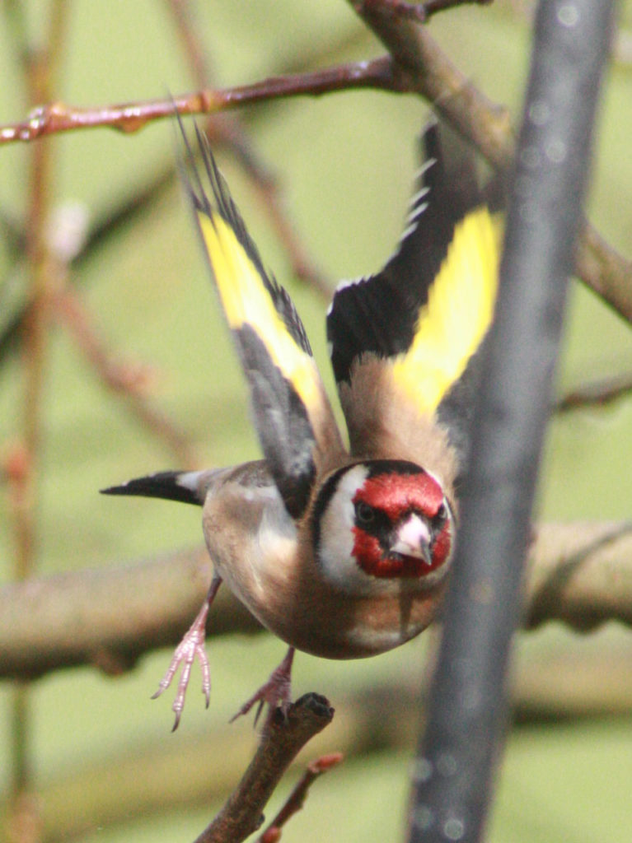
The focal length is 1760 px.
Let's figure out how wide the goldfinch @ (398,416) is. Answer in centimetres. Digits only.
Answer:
6.2
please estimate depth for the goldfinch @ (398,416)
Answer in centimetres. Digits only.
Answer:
32.1
